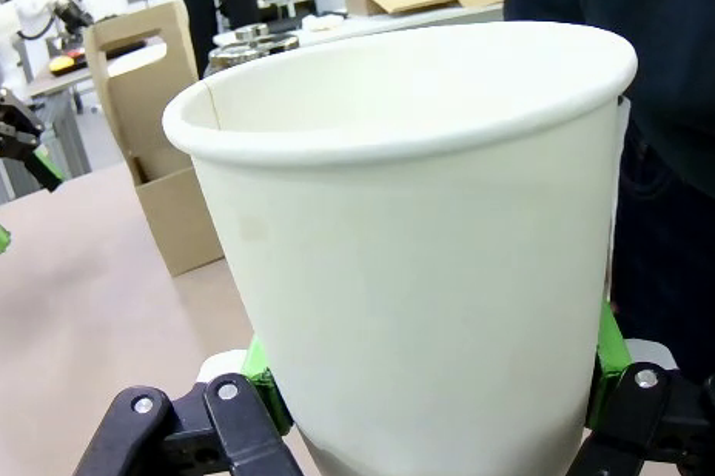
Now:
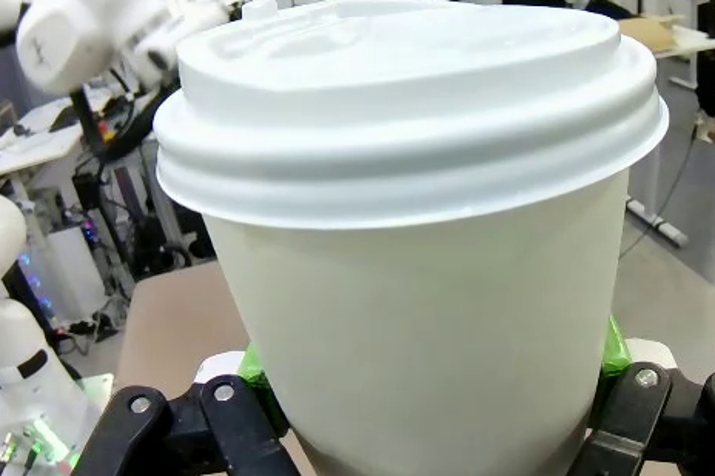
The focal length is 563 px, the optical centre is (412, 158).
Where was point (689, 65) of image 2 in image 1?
hidden
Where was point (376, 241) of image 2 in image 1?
moved
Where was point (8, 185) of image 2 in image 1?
out of view
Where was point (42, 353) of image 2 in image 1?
out of view
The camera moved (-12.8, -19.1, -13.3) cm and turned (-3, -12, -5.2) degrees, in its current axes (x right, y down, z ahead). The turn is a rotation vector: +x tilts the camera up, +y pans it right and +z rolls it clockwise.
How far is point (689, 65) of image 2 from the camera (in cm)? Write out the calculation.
In image 1: hidden, so can't triangulate
Estimated depth ≈ 401.7 cm
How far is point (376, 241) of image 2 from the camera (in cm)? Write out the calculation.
In image 1: it moved, so can't triangulate
Estimated depth ≈ 7.0 cm
